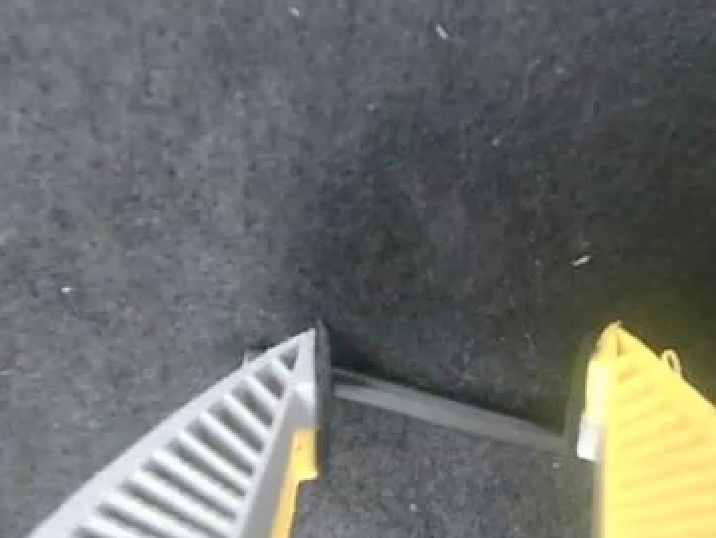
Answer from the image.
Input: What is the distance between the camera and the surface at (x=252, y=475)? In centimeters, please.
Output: 9.6 cm
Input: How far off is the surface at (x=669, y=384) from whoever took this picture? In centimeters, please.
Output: 10.5 cm
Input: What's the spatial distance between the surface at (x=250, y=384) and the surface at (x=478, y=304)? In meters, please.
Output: 0.035 m
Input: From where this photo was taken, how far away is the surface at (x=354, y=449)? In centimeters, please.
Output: 13.7 cm
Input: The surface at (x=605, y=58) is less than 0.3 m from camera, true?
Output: yes
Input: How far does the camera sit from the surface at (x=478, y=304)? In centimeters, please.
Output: 12.5 cm
